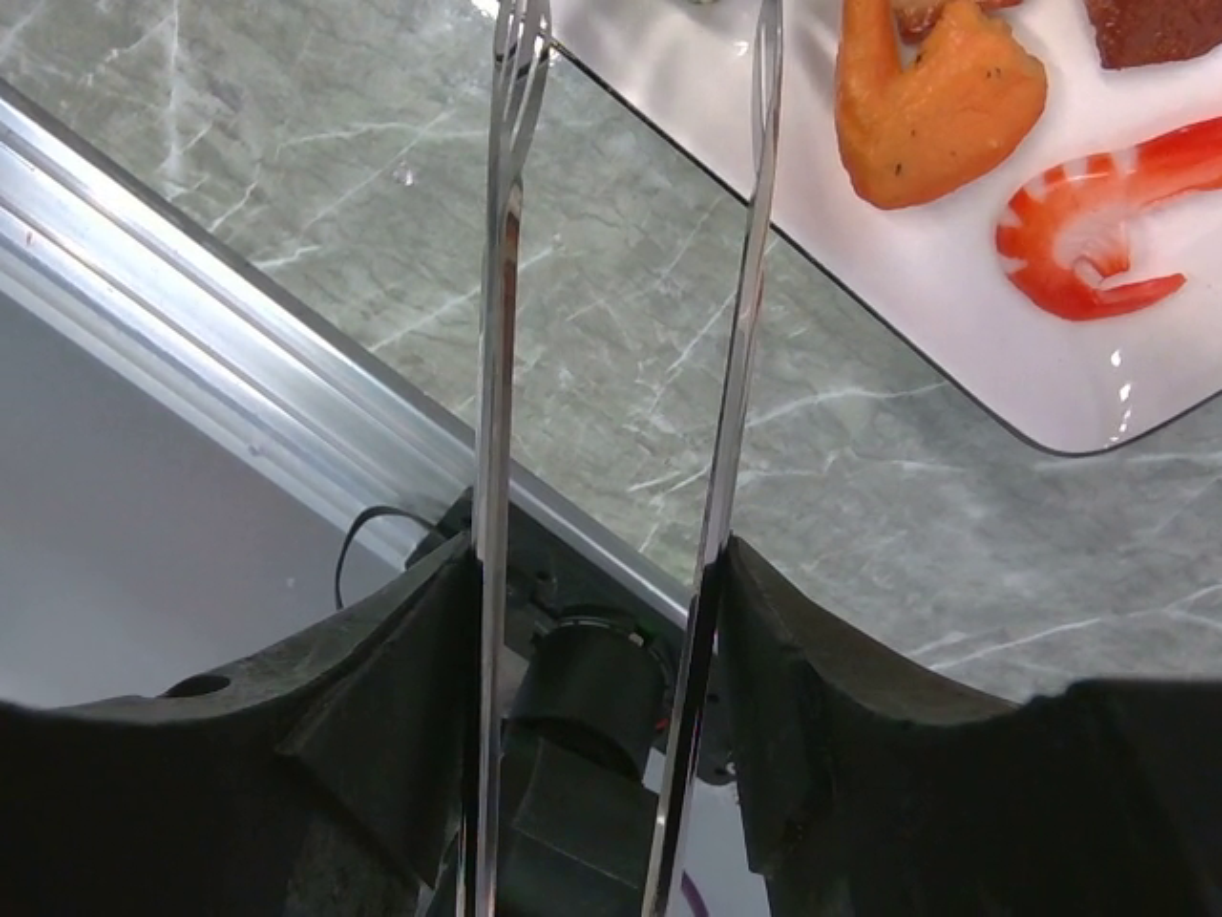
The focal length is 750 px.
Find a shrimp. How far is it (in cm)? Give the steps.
Pixel: (1062, 228)
Opposite edges: (1100, 154), (1146, 306)
Span in the image = √((1146 − 1100)² + (306 − 154)²) = 159 px
Real span ≈ 4.4 cm
Depth = focal length × real span / span in the image = 750 × 4.4 / 159 = 20.8 cm
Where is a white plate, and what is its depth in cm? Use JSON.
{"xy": [1089, 386], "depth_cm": 21.9}
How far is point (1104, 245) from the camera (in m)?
0.200
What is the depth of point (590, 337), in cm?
27.6
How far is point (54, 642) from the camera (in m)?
0.459
